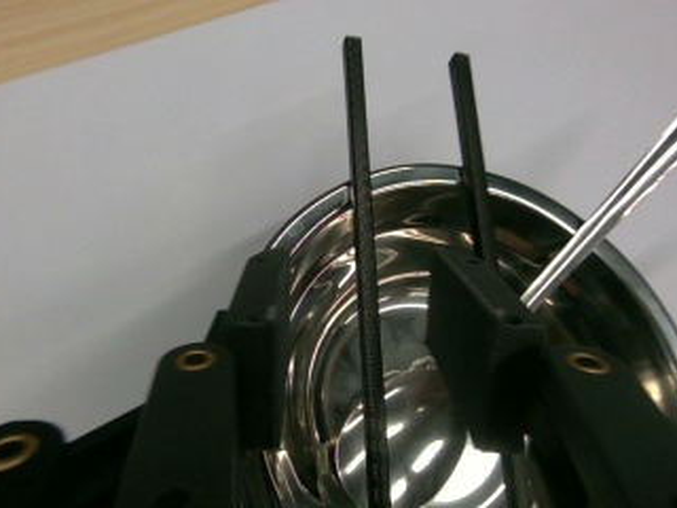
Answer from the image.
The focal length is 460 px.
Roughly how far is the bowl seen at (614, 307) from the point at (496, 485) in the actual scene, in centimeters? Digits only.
7.0
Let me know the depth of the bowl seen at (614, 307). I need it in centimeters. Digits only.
15.2
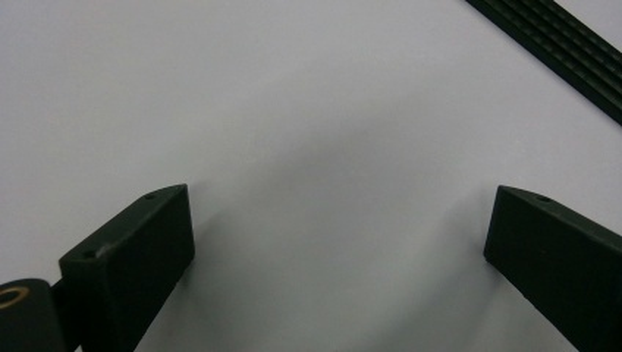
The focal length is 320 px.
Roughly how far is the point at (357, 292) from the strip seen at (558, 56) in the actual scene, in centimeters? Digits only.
11.7
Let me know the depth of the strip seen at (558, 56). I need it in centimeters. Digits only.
12.1
